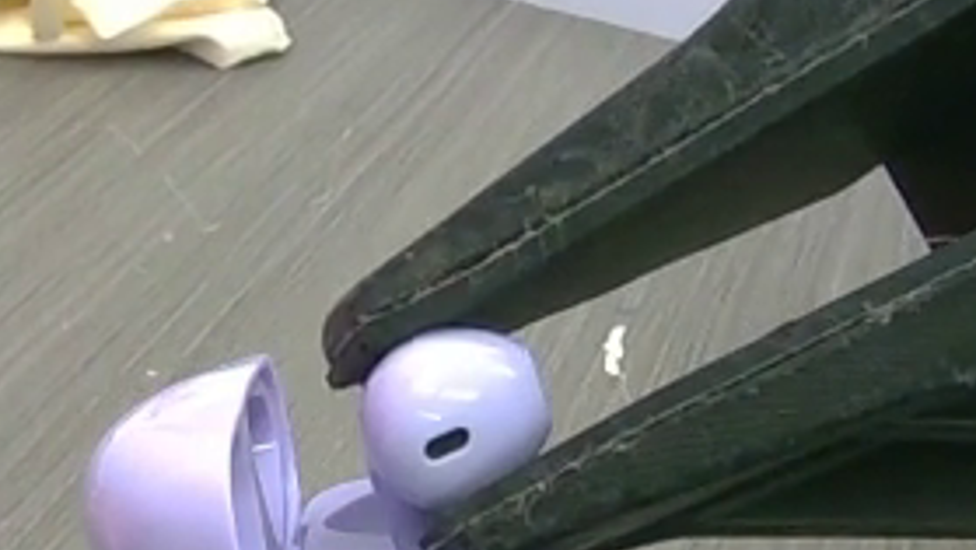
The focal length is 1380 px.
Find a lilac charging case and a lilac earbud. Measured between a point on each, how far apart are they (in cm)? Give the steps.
Lilac charging case: at (208, 537), depth ≈ 11.3 cm
Lilac earbud: at (456, 415), depth ≈ 11.1 cm
Difference in the image plane ≈ 2.3 cm
Depth difference = 11.3 - 11.1 = 0.2 cm
Distance = √(difference in the image plane² + depth difference²) = √(2.3² + 0.2²) = 2.3 cm
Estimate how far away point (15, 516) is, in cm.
41.4
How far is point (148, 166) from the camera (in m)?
0.574
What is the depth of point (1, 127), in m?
0.590
